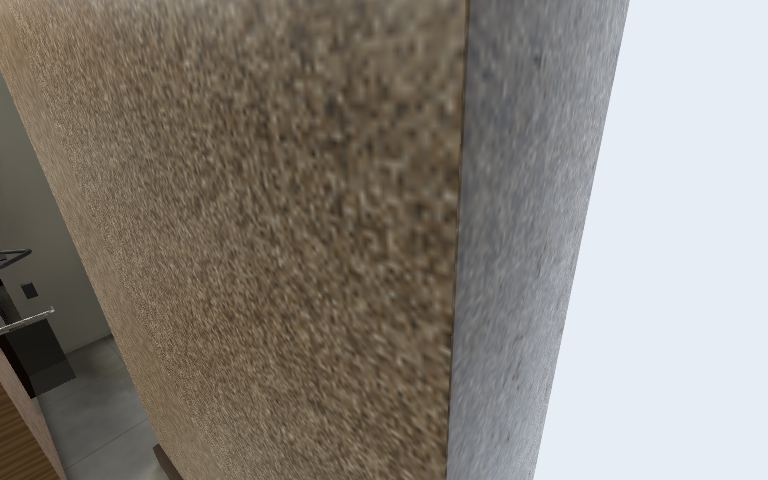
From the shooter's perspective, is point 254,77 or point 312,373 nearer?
point 254,77

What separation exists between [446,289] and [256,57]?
233mm

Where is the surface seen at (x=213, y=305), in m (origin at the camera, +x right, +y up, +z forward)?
(-0.263, -0.101, 0.546)

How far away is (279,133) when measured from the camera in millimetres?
295

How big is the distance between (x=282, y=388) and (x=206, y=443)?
2.256 feet

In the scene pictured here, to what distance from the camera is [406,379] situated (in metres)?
0.29

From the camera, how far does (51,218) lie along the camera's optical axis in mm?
2372

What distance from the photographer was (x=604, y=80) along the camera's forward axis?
1.414ft

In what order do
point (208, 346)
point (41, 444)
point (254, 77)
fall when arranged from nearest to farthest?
point (254, 77)
point (208, 346)
point (41, 444)

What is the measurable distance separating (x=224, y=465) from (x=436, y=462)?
2.750ft

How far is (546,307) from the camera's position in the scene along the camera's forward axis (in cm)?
47.4

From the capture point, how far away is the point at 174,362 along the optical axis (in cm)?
87.6

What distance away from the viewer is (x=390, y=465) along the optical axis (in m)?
0.36

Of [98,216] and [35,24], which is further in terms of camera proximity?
[98,216]

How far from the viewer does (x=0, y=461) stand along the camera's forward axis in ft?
4.57

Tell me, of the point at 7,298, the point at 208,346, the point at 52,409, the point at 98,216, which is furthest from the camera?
the point at 7,298

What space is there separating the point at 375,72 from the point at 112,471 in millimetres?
2417

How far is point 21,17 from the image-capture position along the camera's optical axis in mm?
716

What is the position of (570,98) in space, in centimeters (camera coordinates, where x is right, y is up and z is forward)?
(17.7, 13.4, 33.6)

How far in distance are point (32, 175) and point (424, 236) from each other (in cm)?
306.7

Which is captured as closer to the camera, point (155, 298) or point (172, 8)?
point (172, 8)

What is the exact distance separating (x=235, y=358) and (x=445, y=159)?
0.51 metres

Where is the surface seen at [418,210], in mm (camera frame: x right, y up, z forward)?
(22, 19, 228)
